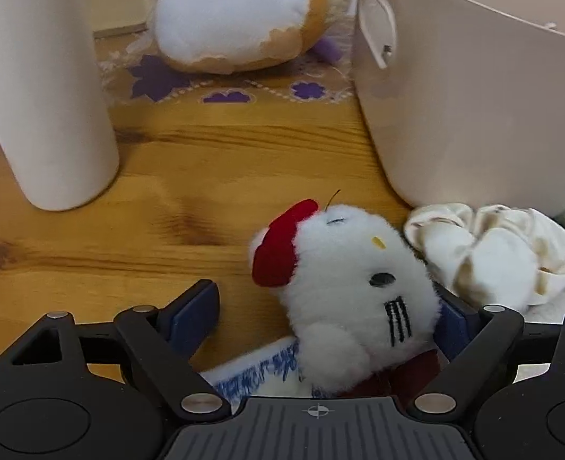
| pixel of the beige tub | column 522, row 111 |
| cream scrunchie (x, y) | column 495, row 255 |
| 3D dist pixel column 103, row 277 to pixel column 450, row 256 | 0.15 metres |
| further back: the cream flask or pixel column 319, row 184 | Pixel column 319, row 184 |
